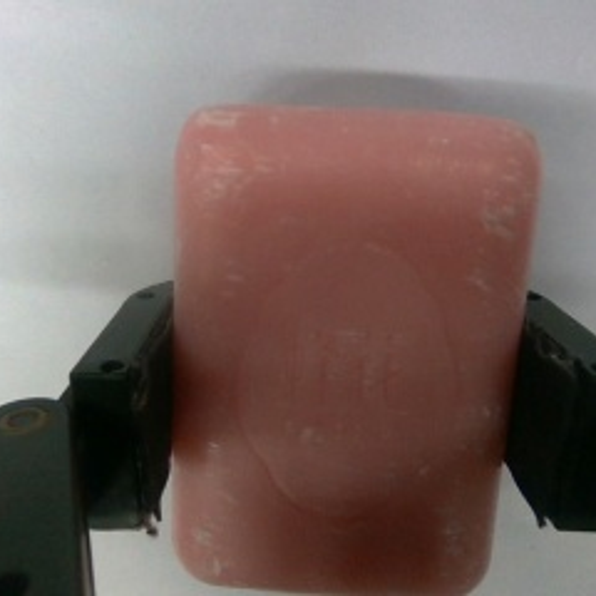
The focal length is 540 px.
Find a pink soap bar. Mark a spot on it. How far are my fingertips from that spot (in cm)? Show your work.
Where the fingertips would meet: at (320, 329), depth: about 11.2 cm
Pink soap bar: at (356, 209), depth: about 6.4 cm
Ahead = object depth - fingertip depth = 6.4 - 11.2 = -4.8 cm
Right of the fingertips: about 0.1 cm
Down from the fingertips: about -1.7 cm
Straight-line distance = sqrt(ahead^2 + right^2 + down^2) = sqrt((-4.8)^2 + 0.1^2 + (-1.7)^2) = 5.1 cm
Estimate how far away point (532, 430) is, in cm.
7.2
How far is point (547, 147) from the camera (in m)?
0.10
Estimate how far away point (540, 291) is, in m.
0.11
